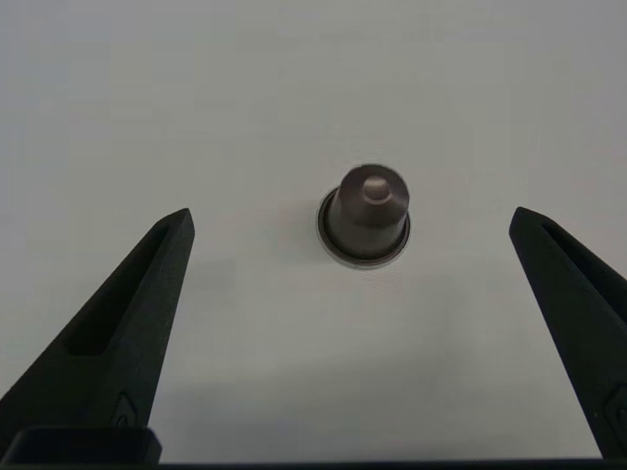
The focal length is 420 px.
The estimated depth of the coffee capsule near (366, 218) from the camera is 14.4 cm.
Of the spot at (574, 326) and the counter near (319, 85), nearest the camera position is the spot at (574, 326).
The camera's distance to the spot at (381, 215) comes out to 14.3 cm.
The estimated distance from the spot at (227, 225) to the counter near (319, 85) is 8.0 cm.
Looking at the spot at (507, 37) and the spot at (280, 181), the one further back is the spot at (507, 37).
